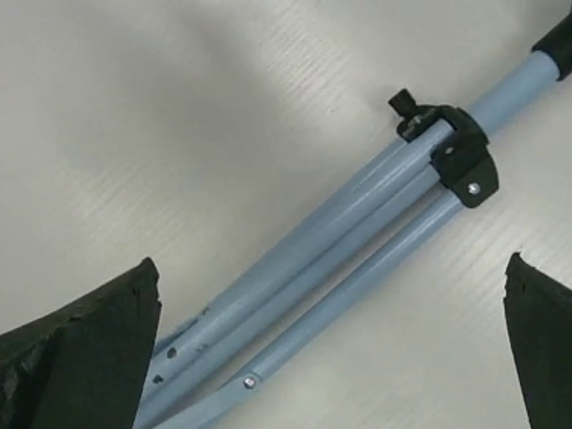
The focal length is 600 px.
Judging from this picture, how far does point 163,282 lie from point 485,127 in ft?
0.66

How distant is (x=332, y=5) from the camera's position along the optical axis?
1.115 feet

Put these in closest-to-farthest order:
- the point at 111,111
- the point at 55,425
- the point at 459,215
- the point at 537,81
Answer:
the point at 55,425 < the point at 537,81 < the point at 459,215 < the point at 111,111

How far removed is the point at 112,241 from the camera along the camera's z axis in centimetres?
36.5

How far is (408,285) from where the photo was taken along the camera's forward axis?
13.49 inches

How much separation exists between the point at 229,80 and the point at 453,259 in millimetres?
165

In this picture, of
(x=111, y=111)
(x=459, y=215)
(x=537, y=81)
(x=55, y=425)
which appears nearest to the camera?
(x=55, y=425)

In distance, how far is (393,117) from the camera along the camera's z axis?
338 mm

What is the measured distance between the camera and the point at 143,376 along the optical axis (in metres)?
0.14

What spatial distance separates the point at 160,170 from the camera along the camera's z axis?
14.14 inches

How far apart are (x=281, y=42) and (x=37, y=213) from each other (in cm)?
17.5

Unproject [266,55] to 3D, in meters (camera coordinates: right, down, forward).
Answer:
(-0.011, -0.091, 0.347)

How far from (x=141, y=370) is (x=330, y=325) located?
0.720ft

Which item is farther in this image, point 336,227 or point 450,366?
point 450,366

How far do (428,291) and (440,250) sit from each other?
0.03m

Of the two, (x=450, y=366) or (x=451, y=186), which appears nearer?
(x=451, y=186)

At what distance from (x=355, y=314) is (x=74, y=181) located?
181 millimetres

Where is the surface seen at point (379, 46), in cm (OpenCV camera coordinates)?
(5.3, -9.6, 33.7)

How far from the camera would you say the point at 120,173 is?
1.189 feet

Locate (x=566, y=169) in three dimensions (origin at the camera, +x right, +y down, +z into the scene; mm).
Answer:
(159, -26, 326)

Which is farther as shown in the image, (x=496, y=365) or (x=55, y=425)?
(x=496, y=365)

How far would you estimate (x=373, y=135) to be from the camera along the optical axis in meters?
0.34

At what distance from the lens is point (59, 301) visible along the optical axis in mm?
372
